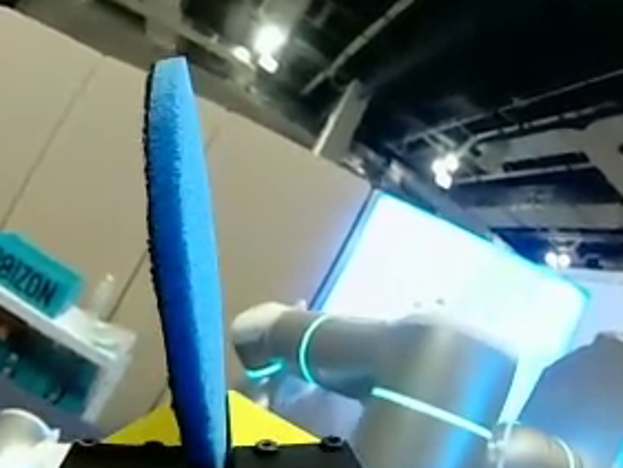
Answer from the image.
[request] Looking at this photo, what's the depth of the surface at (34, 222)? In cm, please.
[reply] About 206.6 cm
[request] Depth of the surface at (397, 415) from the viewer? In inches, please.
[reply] About 14.3 in
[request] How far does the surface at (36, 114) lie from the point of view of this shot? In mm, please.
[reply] About 2098 mm
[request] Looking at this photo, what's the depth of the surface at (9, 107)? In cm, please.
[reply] About 206.3 cm
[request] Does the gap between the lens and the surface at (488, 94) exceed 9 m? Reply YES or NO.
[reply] NO
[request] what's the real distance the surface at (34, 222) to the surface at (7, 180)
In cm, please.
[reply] About 28.2 cm
